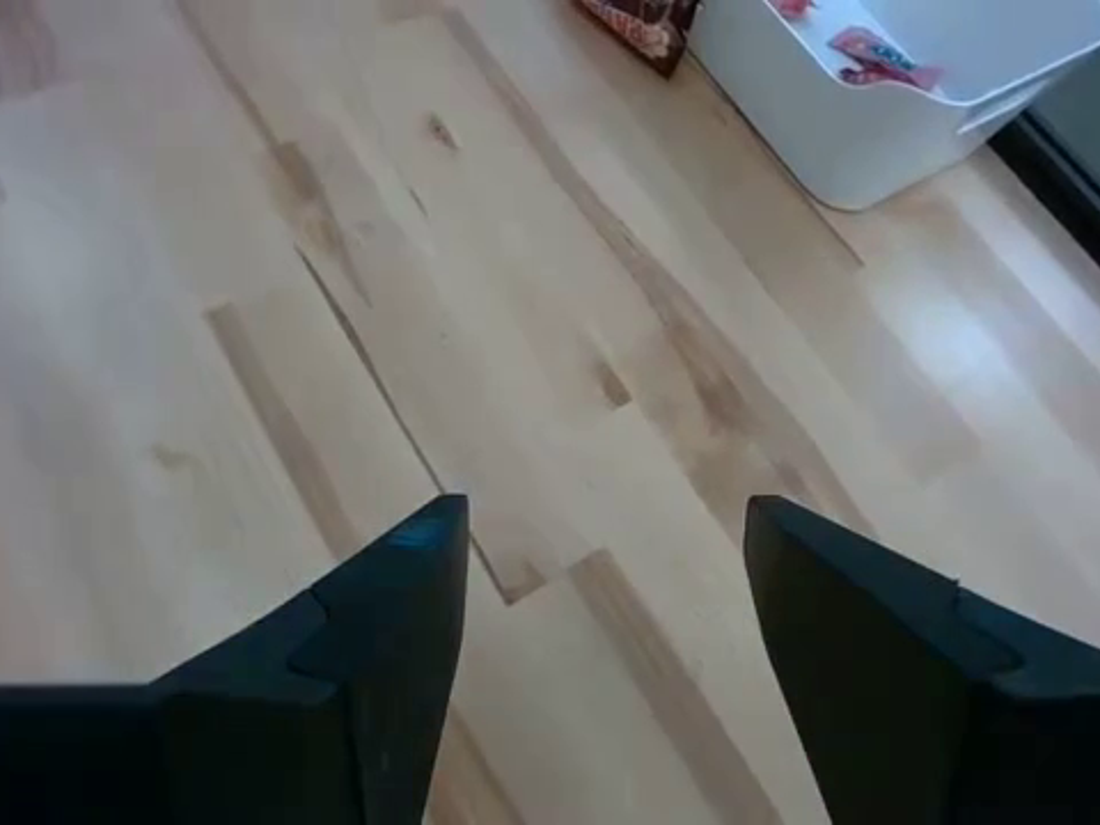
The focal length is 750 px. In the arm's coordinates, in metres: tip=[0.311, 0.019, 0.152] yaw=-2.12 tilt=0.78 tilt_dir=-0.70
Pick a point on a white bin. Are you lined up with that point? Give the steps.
White bin: pixel (862, 138)
Going straight down, the gripper lands at: (521, 655)
Error right in the picture ~ 0.141 m
Error up in the picture ~ 0.213 m
Picture right, in the arm's axes = (cos(yaw), sin(yaw)) = (cos(-2.12), sin(-2.12)) = (-0.522, -0.853)
Picture up, in the arm's axes = (-sin(yaw), cos(yaw)) = (0.853, -0.522)
Move = error right * picture right + error up * picture up = 0.141 * (-0.522, -0.853) + 0.213 * (0.853, -0.522) = (0.108, -0.231) m
New position = tip + move = (0.311, 0.019) + (0.108, -0.231) = (0.419, -0.212) m
Length of the move = sqrt(0.108**2 + (-0.231)**2) = 0.255 m
Lined up (within 0.02 m)? 0.255 >= 0.02, so no
